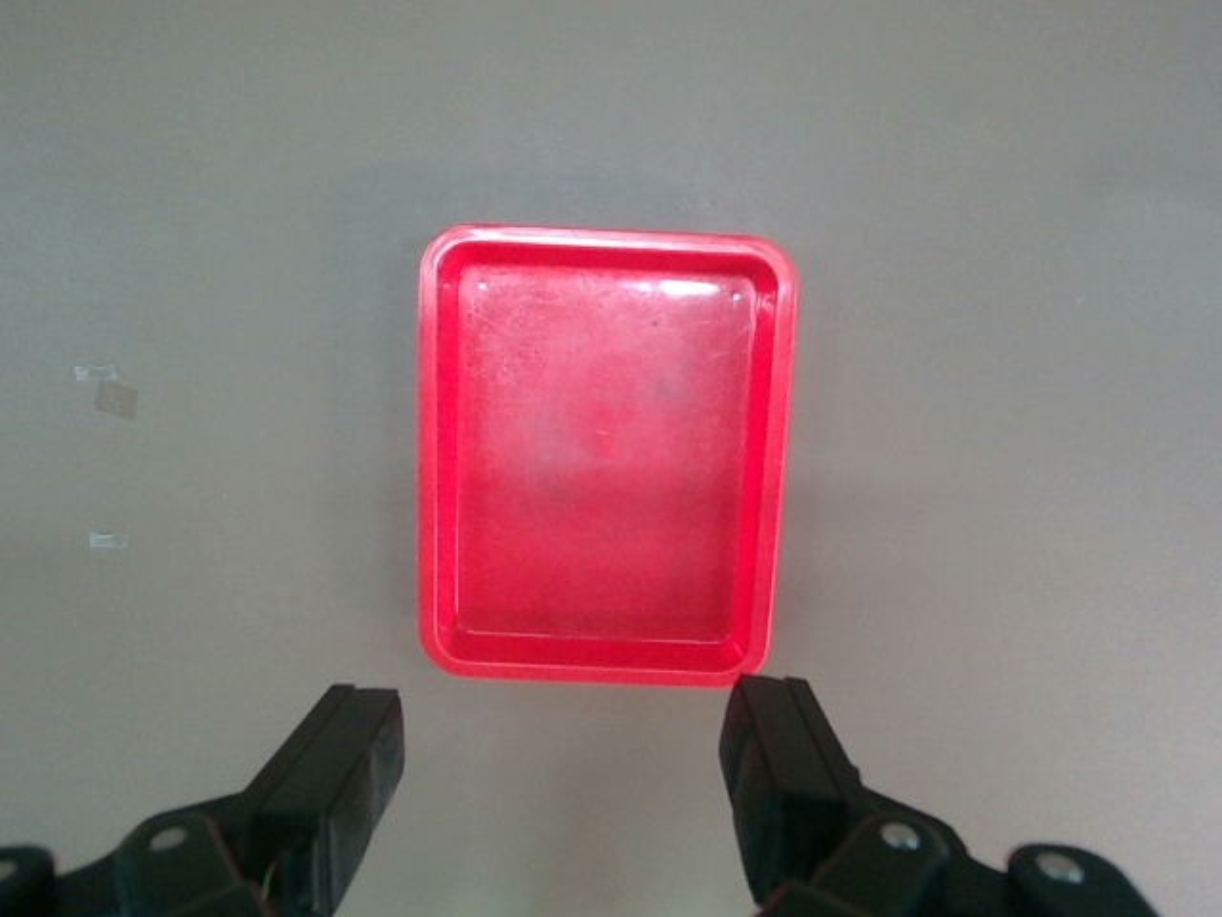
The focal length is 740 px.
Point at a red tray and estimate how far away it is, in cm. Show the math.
Pixel: (604, 371)
Opposite edges: (590, 679), (610, 231)
Size in pixels = √((610 − 590)² + (679 − 231)²) = 448 px
Physical size ≈ 33.0 cm
Distance from the camera = focal length × physical size / size in pixels = 740 × 33.0 / 448 = 54.5 cm
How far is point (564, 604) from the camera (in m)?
0.581
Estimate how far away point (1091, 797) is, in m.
0.606
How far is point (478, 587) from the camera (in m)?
0.578
